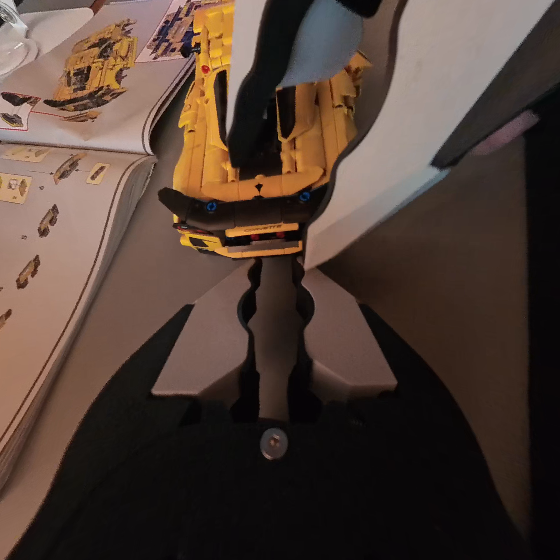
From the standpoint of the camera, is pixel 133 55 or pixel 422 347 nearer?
pixel 422 347

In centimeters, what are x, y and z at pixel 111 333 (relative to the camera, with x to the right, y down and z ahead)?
(-12.2, 3.9, 17.0)

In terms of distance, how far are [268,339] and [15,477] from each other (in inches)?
7.17

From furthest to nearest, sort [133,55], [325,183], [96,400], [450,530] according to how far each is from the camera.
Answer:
[133,55] → [325,183] → [96,400] → [450,530]

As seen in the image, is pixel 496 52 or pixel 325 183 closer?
pixel 496 52

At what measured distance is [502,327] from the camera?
0.433 ft

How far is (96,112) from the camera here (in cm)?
23.1

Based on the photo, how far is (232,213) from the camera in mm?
121

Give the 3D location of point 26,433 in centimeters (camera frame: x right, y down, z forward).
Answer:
(-16.6, 10.0, 15.4)

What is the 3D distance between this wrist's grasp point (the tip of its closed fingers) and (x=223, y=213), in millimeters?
47

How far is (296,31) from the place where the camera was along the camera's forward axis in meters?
0.083

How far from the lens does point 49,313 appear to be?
17.8cm

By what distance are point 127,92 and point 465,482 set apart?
35.8cm

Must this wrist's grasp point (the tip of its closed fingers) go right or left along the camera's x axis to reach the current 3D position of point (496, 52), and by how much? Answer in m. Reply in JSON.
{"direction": "right", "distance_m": 0.040}

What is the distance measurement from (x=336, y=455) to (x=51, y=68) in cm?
43.3

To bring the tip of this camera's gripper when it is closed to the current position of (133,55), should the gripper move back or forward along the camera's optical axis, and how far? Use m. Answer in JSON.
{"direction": "forward", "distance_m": 0.116}

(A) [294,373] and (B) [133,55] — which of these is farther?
(B) [133,55]

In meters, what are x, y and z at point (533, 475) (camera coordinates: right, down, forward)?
(0.118, 0.091, 0.110)

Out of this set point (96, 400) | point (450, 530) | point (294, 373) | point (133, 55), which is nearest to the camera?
point (450, 530)

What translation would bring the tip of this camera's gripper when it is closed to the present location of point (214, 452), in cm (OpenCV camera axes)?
(-1.3, 5.0, -10.4)

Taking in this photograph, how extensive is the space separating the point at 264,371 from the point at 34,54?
0.488 m

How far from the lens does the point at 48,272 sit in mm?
189

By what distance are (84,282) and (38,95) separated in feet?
0.710

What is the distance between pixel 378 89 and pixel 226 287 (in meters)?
0.221

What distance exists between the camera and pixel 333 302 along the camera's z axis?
96mm

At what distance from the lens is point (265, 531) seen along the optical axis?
39mm

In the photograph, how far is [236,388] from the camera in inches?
2.75
